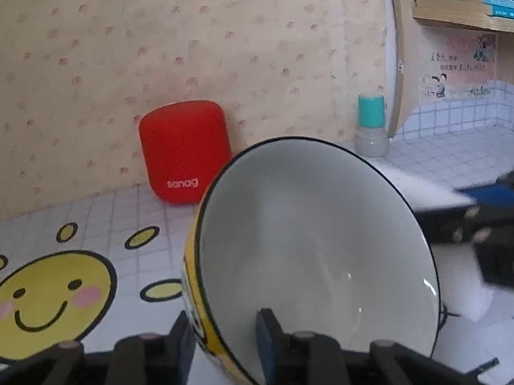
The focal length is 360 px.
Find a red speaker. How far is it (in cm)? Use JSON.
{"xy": [184, 137], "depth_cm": 29.2}
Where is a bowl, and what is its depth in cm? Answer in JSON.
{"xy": [302, 230], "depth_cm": 16.2}
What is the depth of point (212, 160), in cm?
31.1
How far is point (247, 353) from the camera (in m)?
0.134
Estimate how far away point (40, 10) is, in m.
0.258
